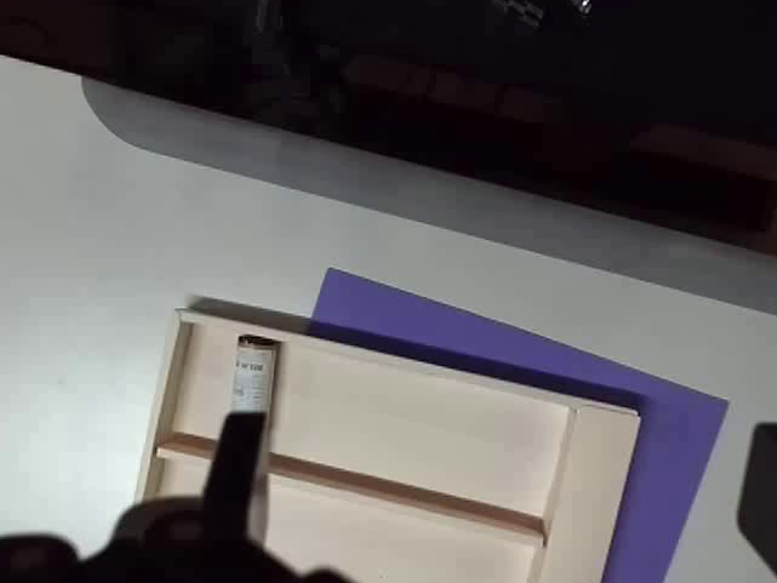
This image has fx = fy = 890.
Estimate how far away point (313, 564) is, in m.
0.56
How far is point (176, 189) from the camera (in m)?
0.55
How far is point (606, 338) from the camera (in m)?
0.54
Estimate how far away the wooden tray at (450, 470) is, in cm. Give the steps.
Physical span ≈ 29.0 cm
Edge pixels: (151, 429), (609, 542)
Apparent span = √((609 − 151)² + (542 − 429)²) = 472 px
Distance from the camera = focal length × physical span / apparent span = 890 × 29.0 / 472 = 54.7 cm
